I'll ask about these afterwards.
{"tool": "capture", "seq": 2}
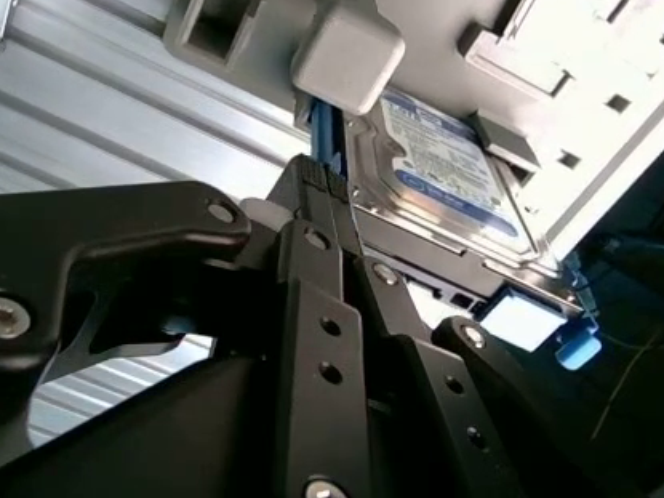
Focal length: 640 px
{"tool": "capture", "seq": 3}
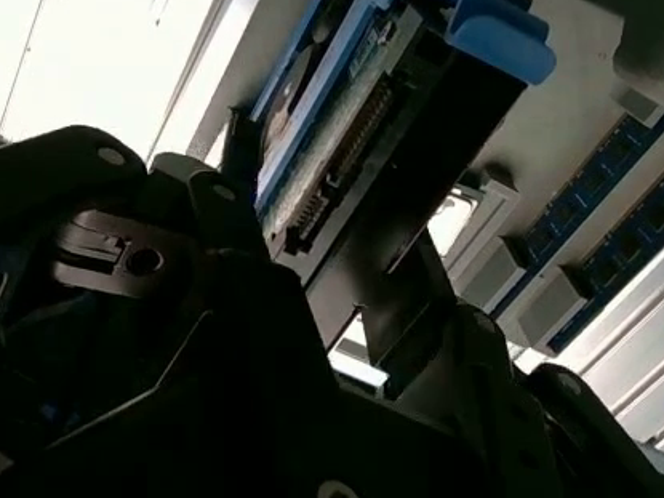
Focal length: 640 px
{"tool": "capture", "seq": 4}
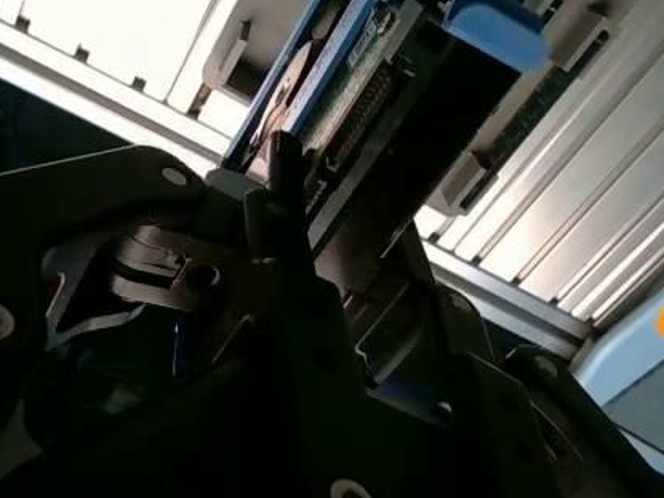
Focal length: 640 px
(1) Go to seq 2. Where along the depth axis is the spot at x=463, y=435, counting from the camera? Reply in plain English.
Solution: Roughly 8.6 centimetres.
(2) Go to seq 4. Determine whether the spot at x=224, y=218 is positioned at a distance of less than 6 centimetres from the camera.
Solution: No
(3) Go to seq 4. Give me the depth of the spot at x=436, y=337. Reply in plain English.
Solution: Close to 11.6 centimetres.
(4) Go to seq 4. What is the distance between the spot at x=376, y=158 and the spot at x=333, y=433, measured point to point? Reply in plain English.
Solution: Looks like 6.2 centimetres.
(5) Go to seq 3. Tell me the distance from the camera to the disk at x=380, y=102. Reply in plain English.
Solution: It's roughly 11.4 centimetres from the lens.
